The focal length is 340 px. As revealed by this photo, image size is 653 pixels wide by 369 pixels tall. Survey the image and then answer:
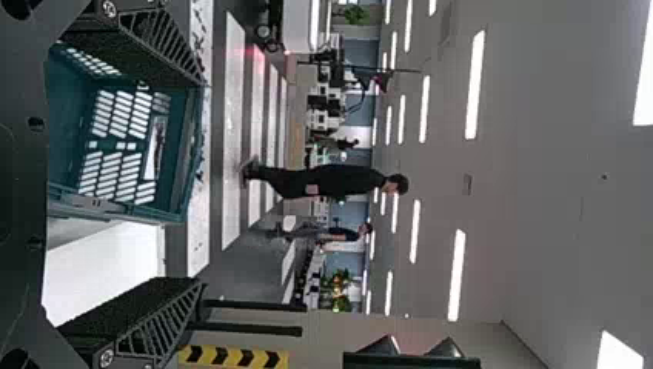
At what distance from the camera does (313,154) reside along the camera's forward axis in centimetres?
921.4

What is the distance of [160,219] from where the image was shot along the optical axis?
14.73 inches

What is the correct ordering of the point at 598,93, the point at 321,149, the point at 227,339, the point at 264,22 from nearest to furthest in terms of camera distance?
the point at 598,93 < the point at 227,339 < the point at 264,22 < the point at 321,149

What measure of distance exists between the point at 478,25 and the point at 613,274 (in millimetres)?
3293

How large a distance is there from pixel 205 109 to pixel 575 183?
108.07 inches

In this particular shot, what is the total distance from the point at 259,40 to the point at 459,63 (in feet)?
9.040

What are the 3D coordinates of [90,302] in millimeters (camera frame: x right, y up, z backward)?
(-343, -173, -479)

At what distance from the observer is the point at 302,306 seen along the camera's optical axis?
2790mm

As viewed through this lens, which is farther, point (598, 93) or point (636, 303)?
point (598, 93)

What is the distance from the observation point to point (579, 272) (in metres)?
2.172

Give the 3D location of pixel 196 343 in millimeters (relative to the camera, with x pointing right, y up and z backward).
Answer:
(-985, -1219, -2509)

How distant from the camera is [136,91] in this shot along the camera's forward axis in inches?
17.70

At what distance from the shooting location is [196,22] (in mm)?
2373

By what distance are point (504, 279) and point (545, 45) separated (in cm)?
207.1

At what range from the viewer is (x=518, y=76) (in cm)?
308.4

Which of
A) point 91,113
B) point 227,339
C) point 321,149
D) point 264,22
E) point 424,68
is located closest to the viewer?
point 91,113

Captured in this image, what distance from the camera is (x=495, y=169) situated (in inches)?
134.75

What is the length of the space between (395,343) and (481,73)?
3.310 metres

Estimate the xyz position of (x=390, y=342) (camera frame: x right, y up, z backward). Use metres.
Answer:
(0.365, -0.914, -1.904)

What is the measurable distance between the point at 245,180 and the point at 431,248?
128.85 inches

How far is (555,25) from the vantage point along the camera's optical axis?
8.503 feet

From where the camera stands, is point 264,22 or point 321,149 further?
point 321,149

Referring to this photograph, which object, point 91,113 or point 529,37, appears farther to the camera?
point 529,37
